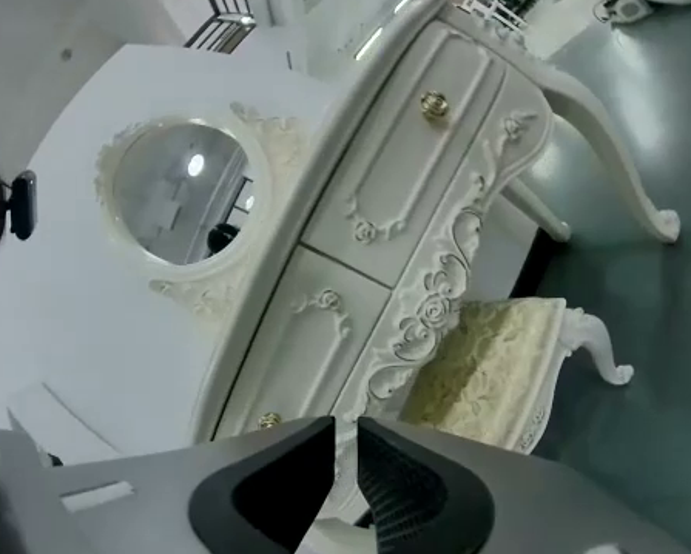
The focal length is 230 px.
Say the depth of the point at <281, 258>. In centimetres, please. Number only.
24.7

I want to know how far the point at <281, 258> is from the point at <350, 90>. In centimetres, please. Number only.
20.1

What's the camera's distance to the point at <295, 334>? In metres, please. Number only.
0.254

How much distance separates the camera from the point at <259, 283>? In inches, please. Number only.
9.5

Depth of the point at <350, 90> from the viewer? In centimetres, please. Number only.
22.5

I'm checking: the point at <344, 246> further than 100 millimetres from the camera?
Yes.

